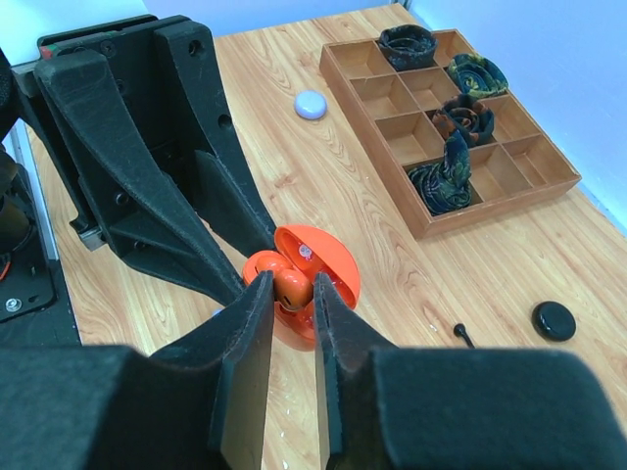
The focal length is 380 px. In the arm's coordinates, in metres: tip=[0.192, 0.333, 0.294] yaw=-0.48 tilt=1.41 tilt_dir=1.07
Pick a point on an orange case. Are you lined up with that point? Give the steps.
Orange case: pixel (314, 252)
Where the gripper would land if it went straight down: (292, 289)
Offset right in the image ≈ 0.008 m
Offset up in the image ≈ 0.014 m
Image right, in the arm's axes = (cos(yaw), sin(yaw)) = (cos(-0.48), sin(-0.48)) = (0.887, -0.462)
Image up, in the arm's axes = (-sin(yaw), cos(yaw)) = (0.462, 0.887)
Move = offset right × image right + offset up × image up = 0.008 × (0.887, -0.462) + 0.014 × (0.462, 0.887) = (0.014, 0.009) m
Target = tip + move = (0.192, 0.333) + (0.014, 0.009) = (0.206, 0.342) m
Length of the move = √(0.014² + 0.009²) = 0.017 m
Lined up (within 0.02 m)? 0.017 < 0.02, so yes
